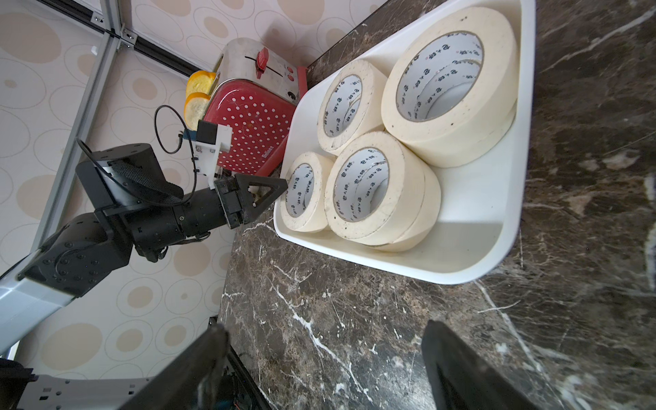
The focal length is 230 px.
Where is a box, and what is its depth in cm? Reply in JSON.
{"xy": [472, 198], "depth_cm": 23.5}
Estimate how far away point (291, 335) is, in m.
0.420
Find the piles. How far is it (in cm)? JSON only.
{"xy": [413, 202], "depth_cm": 21.9}
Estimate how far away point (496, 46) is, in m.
0.175
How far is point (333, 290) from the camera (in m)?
0.363
